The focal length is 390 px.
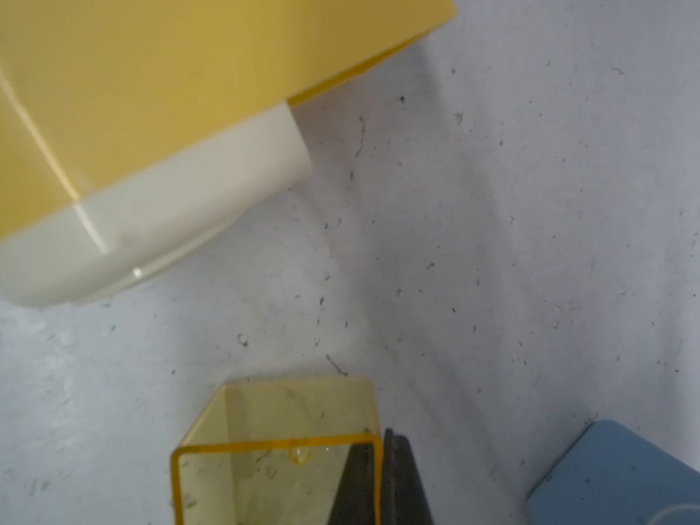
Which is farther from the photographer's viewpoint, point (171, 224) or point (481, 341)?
point (481, 341)

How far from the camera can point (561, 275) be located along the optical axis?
0.472 ft

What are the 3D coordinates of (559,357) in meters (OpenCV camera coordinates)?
(0.084, 0.035, 0.153)

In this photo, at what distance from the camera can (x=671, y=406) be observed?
7.36 inches

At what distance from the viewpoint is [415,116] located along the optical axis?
111mm

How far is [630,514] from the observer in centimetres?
13.5

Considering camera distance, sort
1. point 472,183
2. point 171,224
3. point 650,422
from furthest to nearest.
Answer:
point 650,422
point 472,183
point 171,224

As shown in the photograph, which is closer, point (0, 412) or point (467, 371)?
point (0, 412)

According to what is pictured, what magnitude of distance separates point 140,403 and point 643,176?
0.613 feet

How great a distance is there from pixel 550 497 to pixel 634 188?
0.387 ft

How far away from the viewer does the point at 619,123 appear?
0.137 m

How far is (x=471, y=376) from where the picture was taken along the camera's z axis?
0.459ft

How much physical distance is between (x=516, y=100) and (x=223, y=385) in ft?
0.390

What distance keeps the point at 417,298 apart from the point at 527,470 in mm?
94

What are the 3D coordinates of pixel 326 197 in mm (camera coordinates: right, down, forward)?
(-6, -17, 108)

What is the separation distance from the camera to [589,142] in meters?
0.134

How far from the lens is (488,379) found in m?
0.143

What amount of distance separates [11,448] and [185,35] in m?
0.100

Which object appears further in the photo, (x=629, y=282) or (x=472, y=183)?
(x=629, y=282)

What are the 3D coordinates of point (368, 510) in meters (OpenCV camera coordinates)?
(0.004, 0.042, 0.074)

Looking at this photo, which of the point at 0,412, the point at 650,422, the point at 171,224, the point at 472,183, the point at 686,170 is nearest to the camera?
the point at 171,224

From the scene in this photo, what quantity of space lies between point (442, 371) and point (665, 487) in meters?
0.086

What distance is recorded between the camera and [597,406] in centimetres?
16.8
